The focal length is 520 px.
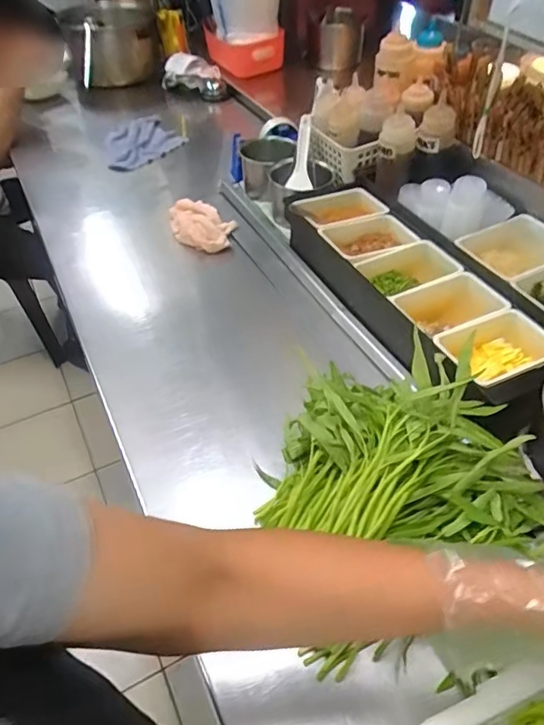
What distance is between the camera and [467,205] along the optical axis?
0.76 metres

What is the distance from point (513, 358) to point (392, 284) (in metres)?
0.21

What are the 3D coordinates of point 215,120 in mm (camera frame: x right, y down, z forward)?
(-159, -683, 1468)

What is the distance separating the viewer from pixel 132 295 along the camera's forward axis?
96.1 cm

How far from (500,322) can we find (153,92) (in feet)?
4.03

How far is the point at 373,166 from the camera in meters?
0.91

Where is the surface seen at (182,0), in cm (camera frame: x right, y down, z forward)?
(-24.6, -99.4, 142.6)

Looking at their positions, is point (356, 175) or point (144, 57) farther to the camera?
point (144, 57)

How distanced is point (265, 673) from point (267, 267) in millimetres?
604

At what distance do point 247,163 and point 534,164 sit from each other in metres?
0.51

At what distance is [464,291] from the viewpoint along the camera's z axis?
2.395 ft

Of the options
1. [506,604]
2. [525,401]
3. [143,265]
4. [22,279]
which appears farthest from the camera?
[22,279]

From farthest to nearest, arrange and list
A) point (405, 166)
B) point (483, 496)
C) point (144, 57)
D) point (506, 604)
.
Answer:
point (144, 57)
point (405, 166)
point (483, 496)
point (506, 604)

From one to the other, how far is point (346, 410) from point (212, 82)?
1.14 meters

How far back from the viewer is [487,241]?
30.12 inches

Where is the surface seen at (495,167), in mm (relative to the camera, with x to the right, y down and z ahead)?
(351, -307, 818)

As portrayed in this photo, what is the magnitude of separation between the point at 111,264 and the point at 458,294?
0.62 m

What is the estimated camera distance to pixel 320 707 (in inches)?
19.37

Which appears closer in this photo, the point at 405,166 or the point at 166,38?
the point at 405,166

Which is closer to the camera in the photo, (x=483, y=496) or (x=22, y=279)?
(x=483, y=496)

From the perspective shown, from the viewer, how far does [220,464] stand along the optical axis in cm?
61.7

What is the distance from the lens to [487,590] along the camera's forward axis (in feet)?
1.02

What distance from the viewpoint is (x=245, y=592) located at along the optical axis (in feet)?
1.03
